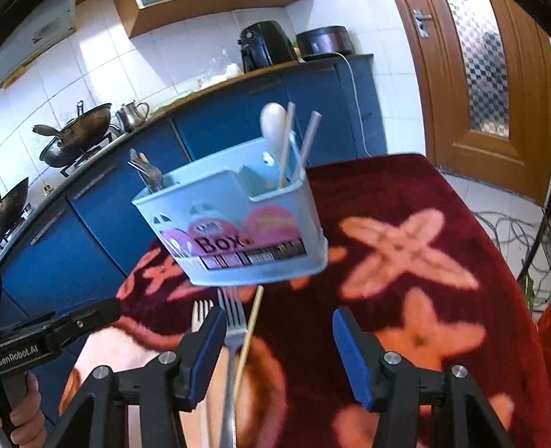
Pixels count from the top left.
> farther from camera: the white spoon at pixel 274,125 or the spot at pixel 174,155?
The spot at pixel 174,155
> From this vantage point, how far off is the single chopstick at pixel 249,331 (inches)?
8.2 inches
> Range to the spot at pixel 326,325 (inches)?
7.6 inches
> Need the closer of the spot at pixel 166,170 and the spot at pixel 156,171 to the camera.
The spot at pixel 156,171
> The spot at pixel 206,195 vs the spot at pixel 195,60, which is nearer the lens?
The spot at pixel 206,195
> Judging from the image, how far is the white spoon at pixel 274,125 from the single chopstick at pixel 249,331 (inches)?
7.8 inches
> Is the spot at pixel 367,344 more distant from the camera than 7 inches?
Nope
